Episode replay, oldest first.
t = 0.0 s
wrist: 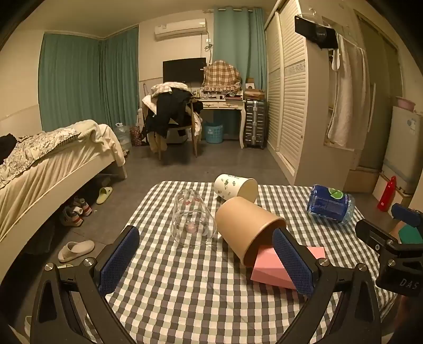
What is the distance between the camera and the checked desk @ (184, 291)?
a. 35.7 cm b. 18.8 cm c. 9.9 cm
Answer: b.
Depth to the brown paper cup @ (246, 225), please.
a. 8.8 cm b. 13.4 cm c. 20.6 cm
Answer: c.
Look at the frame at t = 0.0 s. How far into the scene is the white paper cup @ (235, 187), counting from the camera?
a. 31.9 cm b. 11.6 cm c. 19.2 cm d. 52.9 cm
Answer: a.
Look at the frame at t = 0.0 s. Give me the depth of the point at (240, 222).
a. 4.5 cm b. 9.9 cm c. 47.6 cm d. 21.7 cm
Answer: d.
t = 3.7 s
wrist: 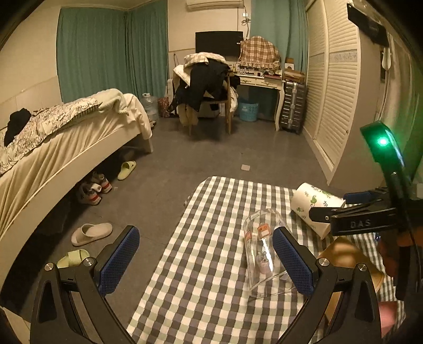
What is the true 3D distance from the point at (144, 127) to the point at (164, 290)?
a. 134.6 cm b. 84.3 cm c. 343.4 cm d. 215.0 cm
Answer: a.
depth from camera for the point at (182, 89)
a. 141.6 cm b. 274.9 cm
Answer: a.
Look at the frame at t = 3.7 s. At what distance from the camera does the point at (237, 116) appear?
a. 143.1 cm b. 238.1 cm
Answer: b.
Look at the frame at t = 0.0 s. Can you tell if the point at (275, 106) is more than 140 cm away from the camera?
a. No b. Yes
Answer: b.
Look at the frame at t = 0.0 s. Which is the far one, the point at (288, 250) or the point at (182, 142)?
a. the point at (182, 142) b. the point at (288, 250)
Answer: a.
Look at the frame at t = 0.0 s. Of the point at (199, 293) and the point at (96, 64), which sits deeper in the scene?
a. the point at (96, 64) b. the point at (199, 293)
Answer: a.
